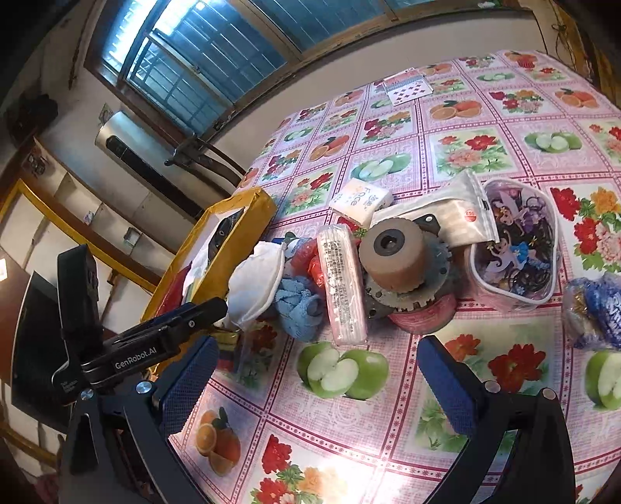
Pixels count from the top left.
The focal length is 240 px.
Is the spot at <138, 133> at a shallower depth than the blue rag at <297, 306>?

No

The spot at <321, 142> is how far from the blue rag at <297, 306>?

37.9 centimeters

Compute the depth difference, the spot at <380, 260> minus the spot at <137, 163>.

-125.4 centimeters

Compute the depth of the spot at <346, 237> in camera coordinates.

14.7 centimeters

